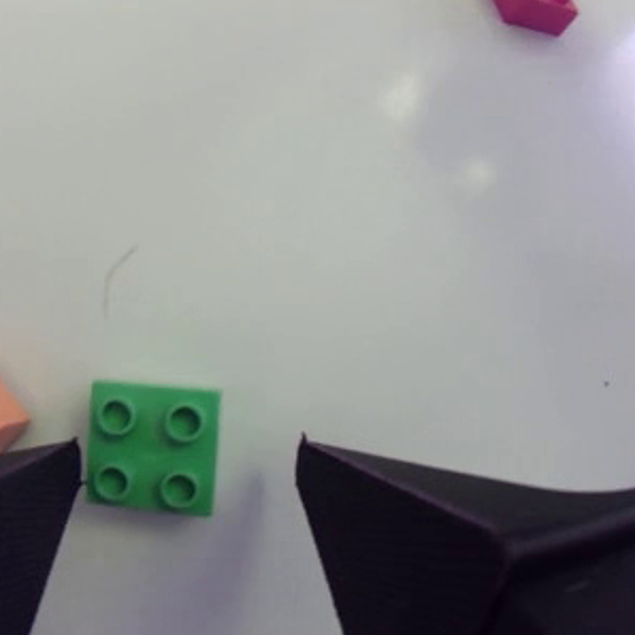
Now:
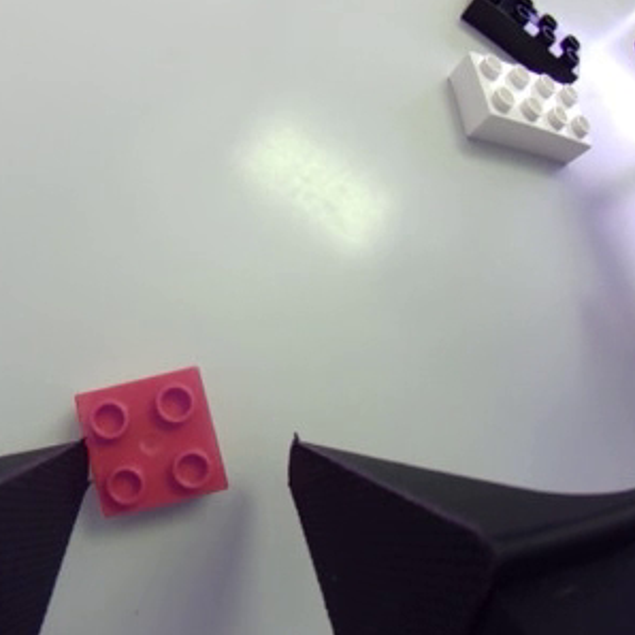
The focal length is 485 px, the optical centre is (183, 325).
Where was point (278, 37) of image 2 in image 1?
out of view
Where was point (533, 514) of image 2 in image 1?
on the gripper
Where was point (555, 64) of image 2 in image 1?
out of view
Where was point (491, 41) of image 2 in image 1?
out of view
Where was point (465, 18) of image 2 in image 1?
out of view
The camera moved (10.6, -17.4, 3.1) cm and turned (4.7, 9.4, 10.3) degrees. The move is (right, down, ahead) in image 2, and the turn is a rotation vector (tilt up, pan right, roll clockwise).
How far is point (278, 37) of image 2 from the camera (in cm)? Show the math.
In image 1: out of view, so can't triangulate
Estimated depth ≈ 15.7 cm
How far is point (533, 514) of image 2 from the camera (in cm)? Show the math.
In image 1: it moves with the camera, so can't triangulate
Estimated depth ≈ 4.8 cm
